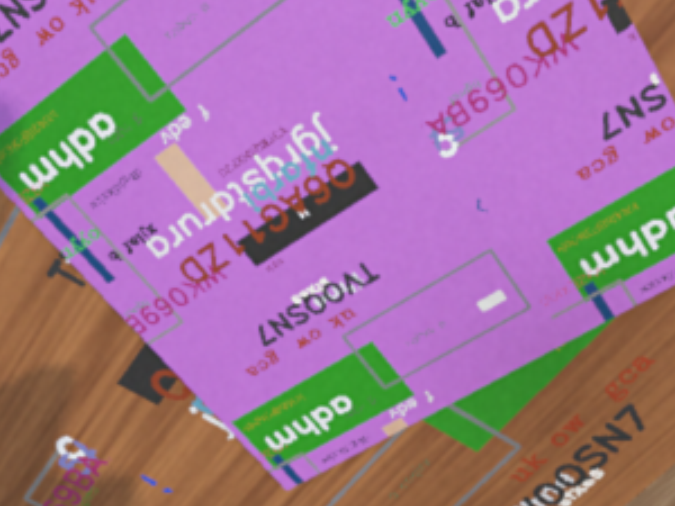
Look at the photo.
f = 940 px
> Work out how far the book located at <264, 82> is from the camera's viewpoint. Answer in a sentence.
I'd say 0.256 m.
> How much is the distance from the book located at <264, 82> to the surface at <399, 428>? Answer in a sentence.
I'd say 0.124 m.
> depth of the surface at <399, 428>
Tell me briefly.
Somewhere near 0.310 m.
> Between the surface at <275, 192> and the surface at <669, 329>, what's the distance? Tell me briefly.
About 0.135 m apart.
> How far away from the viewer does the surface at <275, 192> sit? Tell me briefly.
About 0.271 m from the camera.
